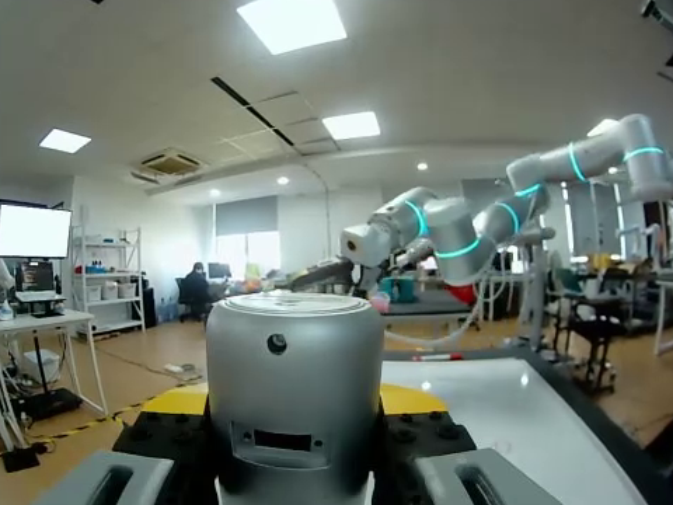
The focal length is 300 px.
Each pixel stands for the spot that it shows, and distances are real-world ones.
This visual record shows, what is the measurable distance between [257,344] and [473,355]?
79.4cm

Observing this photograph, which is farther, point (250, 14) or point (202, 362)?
point (202, 362)

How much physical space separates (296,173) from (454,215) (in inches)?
166.60

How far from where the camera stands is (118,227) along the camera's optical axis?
156.34 inches

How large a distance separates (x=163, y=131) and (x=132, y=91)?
34.49 inches

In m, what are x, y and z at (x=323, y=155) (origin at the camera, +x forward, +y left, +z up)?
(4.089, 0.168, 1.393)

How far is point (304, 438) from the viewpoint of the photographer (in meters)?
0.069

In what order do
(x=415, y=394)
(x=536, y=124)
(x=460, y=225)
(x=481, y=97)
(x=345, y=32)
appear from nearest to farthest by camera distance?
(x=415, y=394) < (x=460, y=225) < (x=345, y=32) < (x=481, y=97) < (x=536, y=124)

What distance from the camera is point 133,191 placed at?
4.280 metres

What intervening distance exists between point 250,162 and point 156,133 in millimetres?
1636

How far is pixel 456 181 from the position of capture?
511.7cm

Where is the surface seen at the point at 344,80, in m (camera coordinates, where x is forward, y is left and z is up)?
(2.391, -0.112, 1.565)

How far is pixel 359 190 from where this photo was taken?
5202 mm

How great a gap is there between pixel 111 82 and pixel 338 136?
268.0 centimetres

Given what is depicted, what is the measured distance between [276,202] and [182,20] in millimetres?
4089

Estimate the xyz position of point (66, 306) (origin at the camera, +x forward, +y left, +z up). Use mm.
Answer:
(3071, 4071, -821)

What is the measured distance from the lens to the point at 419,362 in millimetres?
703

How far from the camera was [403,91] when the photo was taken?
8.475 ft

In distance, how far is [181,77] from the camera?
76.91 inches

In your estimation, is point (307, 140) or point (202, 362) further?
point (307, 140)

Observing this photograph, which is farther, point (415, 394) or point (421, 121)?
point (421, 121)

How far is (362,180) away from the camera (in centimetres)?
502.1

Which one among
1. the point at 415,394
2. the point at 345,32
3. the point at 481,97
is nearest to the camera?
the point at 415,394
